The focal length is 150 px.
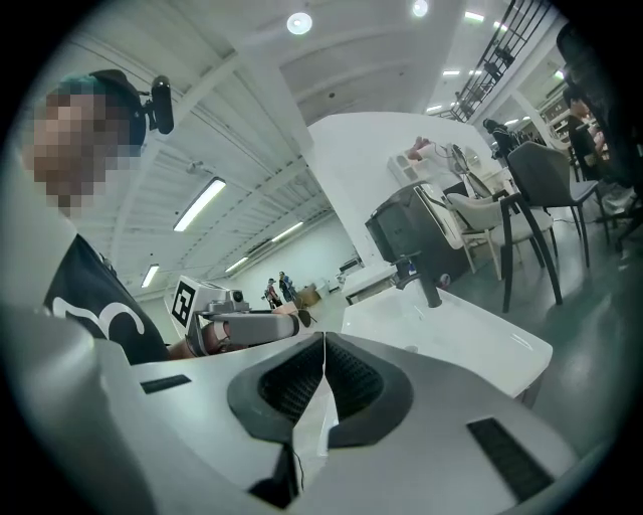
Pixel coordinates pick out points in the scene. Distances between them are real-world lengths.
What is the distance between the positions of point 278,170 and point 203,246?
2.400m

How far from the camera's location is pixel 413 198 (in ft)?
4.253

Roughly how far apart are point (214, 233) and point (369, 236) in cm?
307.6

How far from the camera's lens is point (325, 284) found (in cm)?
492.5

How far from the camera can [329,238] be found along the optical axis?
4861 mm

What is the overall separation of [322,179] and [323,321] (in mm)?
2818

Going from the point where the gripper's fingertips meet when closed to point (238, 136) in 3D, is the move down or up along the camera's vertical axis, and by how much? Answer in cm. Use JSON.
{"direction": "up", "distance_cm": 152.6}

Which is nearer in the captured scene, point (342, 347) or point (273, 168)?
point (342, 347)

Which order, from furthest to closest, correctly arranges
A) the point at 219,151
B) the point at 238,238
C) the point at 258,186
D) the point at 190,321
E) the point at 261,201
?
the point at 238,238 > the point at 261,201 > the point at 258,186 > the point at 219,151 > the point at 190,321

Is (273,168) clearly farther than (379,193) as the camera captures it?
No

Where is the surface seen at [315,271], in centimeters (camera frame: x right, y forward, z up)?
(-25.6, 492.8, -44.2)

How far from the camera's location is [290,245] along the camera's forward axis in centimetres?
498.5

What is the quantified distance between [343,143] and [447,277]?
9.817 feet

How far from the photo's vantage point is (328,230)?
486.4 centimetres

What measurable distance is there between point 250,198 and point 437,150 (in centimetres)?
305.0

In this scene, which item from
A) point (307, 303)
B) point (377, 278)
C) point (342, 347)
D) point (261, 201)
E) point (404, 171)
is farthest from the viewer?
point (307, 303)

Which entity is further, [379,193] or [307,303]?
[307,303]

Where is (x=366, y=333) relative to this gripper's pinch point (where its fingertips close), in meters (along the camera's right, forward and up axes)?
(0.161, 0.400, -0.222)

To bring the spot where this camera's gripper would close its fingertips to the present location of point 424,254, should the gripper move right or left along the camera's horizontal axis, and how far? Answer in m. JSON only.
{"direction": "right", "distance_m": 0.968}

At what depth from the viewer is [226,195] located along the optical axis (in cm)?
224.3

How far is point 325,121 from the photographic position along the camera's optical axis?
270.9cm

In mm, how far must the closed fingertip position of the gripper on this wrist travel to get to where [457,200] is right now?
1051

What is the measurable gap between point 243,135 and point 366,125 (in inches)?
99.96

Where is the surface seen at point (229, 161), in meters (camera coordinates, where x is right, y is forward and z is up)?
(-1.291, 1.676, 1.319)

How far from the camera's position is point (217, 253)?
396.1cm

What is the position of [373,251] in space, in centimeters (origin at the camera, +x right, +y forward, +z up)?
(60.8, 181.0, 6.9)

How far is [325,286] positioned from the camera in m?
4.914
